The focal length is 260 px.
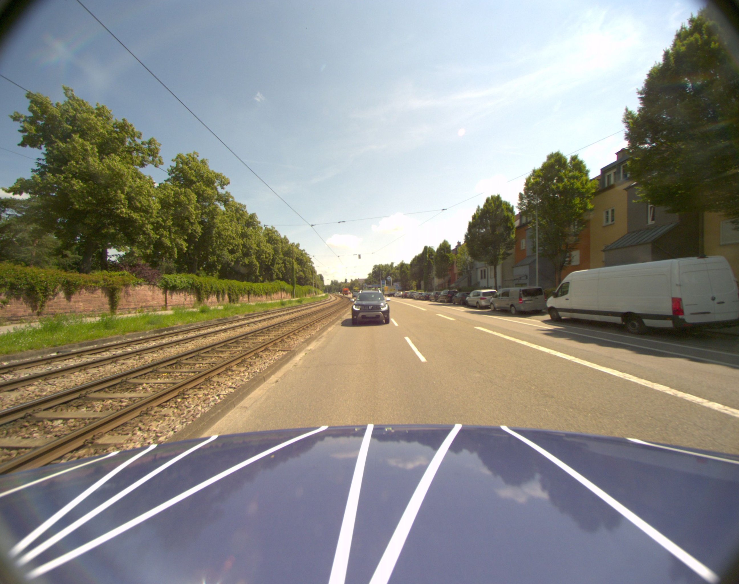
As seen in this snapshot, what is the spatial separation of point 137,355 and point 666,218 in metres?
25.1

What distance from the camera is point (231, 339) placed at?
959 centimetres

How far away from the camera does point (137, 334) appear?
9.54 metres

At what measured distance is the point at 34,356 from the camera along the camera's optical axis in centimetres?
655

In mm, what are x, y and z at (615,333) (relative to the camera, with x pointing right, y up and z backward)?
(10020, -1573, -10629)

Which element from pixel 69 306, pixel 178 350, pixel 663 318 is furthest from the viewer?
pixel 69 306

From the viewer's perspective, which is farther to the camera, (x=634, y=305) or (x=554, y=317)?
(x=554, y=317)

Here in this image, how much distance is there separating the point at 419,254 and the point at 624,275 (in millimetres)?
58757

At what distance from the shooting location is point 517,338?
861 cm

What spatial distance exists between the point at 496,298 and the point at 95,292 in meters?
26.3

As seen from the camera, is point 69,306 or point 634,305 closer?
point 634,305

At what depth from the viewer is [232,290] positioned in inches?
1175

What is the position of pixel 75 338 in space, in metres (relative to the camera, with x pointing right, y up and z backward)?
(-8.88, -1.32, -7.79)

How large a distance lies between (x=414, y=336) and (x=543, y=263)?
2276 cm

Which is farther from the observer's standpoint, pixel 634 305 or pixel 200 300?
pixel 200 300

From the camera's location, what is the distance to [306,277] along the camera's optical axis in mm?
77940

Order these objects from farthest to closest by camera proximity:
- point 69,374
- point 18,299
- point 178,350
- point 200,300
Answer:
point 200,300
point 18,299
point 178,350
point 69,374

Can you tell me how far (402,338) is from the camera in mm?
9124

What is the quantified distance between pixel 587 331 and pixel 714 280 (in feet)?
13.3

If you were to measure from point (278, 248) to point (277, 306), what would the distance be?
32073 mm

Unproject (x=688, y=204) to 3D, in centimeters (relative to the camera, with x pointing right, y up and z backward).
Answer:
(1327, 376, -1083)

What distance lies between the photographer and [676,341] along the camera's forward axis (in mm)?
8824

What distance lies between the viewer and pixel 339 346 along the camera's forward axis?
8.03 meters
